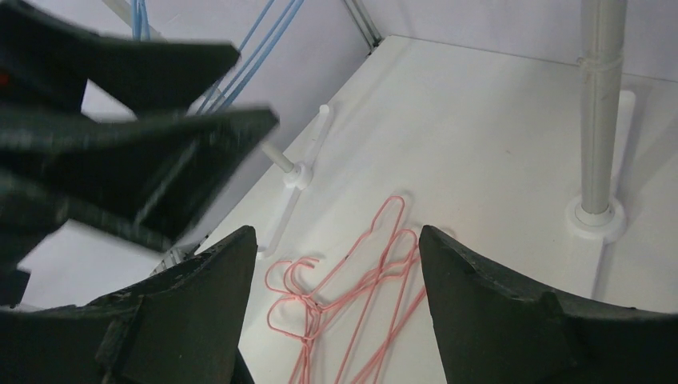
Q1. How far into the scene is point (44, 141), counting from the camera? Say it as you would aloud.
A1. Twelve centimetres.

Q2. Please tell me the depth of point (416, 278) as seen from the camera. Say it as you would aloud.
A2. Forty-nine centimetres.

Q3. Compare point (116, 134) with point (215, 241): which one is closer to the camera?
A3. Point (116, 134).

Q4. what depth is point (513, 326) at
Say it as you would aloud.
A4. Seven centimetres.

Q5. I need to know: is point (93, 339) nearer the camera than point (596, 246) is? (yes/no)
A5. Yes.

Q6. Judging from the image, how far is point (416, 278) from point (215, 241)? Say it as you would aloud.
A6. Forty-nine centimetres.

